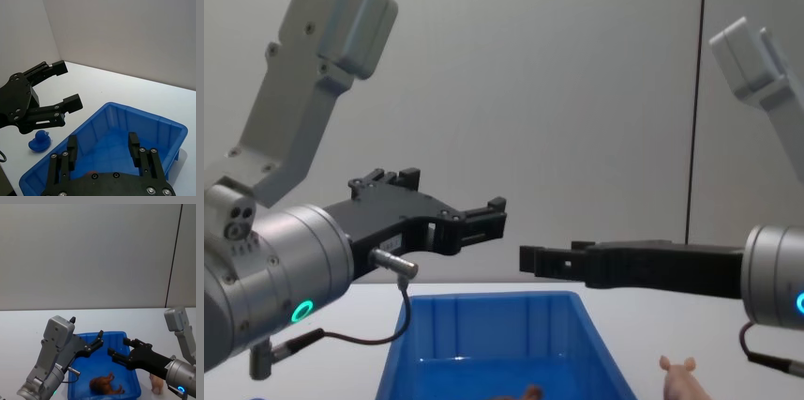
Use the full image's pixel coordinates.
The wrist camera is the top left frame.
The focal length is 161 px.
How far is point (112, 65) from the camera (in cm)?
65.6
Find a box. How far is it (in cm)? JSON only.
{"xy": [147, 118], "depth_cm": 31.8}
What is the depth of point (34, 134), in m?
0.445
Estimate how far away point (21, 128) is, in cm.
17.4
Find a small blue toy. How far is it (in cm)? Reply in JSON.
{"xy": [40, 142], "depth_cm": 37.8}
